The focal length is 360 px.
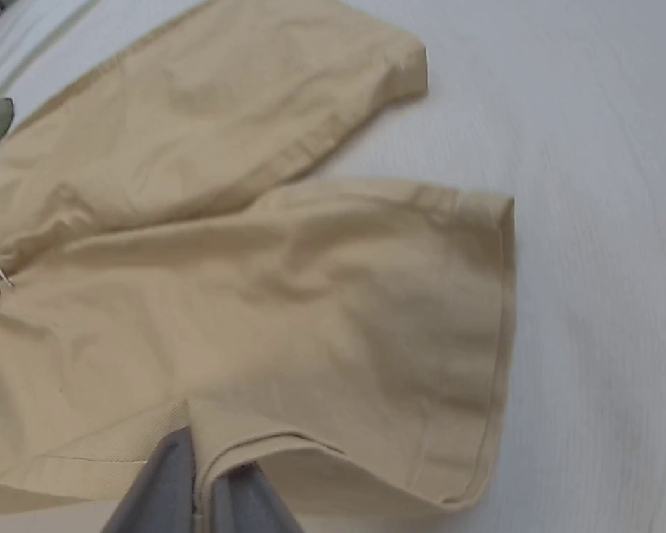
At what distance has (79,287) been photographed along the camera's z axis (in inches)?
7.81

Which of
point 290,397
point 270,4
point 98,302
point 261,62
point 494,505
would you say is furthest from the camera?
point 270,4

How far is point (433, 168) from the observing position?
0.19 meters

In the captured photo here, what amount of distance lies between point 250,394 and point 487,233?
0.411 feet

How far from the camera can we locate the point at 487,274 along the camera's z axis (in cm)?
15.5

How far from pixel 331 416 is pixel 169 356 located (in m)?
0.09

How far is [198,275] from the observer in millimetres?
194

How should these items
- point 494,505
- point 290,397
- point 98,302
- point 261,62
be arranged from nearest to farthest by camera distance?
point 494,505 < point 290,397 < point 98,302 < point 261,62

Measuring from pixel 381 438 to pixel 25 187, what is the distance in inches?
13.59

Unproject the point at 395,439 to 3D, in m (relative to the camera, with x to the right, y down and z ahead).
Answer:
(0.028, 0.070, 0.149)

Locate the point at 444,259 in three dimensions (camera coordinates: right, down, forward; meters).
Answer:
(0.048, -0.003, 0.162)

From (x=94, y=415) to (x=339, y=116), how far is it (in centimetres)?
21.6

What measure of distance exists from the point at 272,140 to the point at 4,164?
12.95 inches

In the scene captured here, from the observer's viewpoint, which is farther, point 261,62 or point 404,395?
point 261,62

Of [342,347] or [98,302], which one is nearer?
[342,347]

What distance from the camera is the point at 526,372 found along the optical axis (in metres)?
0.15

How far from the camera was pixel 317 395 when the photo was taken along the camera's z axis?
16.2 cm

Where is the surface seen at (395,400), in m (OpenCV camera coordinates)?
(0.028, 0.055, 0.154)

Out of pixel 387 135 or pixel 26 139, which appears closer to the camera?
pixel 387 135

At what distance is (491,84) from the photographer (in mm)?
197

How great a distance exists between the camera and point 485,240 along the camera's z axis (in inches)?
6.12

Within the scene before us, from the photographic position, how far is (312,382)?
16.4 centimetres

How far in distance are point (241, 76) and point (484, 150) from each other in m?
0.16
